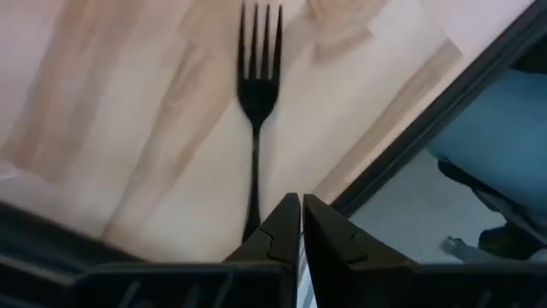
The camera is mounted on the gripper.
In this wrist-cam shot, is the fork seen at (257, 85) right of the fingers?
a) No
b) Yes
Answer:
a
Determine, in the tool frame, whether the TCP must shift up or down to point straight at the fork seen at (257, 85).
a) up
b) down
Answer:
a
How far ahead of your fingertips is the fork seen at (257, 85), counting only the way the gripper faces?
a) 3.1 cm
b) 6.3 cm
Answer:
b
